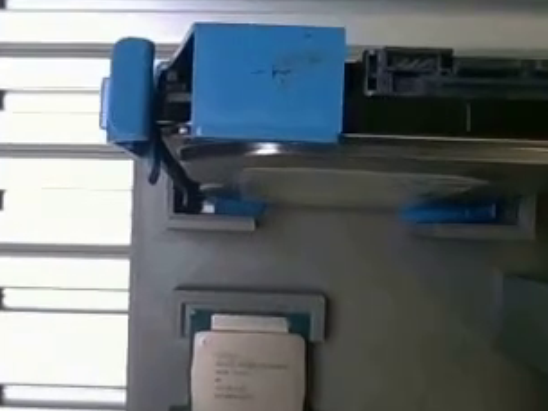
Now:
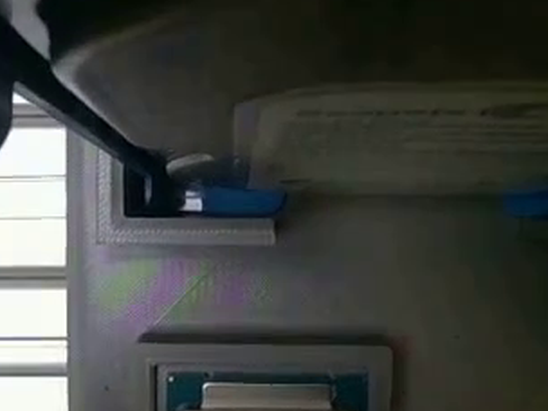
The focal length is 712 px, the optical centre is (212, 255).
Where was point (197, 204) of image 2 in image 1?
[210, 208]
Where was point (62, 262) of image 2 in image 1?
[127, 242]
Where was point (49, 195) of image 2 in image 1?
[120, 201]
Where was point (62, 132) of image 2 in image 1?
[129, 162]
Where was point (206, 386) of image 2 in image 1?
[214, 317]
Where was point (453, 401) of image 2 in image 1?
[364, 333]
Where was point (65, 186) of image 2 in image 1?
[132, 196]
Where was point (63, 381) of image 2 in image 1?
[125, 316]
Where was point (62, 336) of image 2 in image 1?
[125, 288]
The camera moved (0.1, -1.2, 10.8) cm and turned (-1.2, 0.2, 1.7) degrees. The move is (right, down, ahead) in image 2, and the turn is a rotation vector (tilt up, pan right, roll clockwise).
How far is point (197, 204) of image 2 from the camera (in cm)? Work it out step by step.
In image 1: (210, 208)
Lens distortion: small
Corrected for the turn = (210, 208) rotated by (1.2, -0.2, -1.7) degrees = (206, 193)
Shift in y = 193 - 204 = -11 px
Pixels from centre = 193 - 255 = -62 px
Depth = (focal length × move down - pixels from centre × move ahead) / shift = (712 × (-1.2) - (-62) × 10.8) / (-11) = (-854.4 - (-669.6)) / (-11) = -184.8 / (-11) = 16.8 cm
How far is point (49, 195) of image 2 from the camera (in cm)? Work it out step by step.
In image 1: (120, 201)
Lens distortion: small
Corrected for the turn = (120, 201) rotated by (1.2, -0.2, -1.7) degrees = (116, 189)
Shift in x = 116 - 49 = 67 px
Pixels from centre = 116 - 212 = -96 px
Depth = (focal length × move right - pixels from centre × move ahead) / shift = (712 × 0.1 - (-96) × 10.8) / 67 = (71.2 - (-1036.8)) / 67 = 1108 / 67 = 16.5 cm
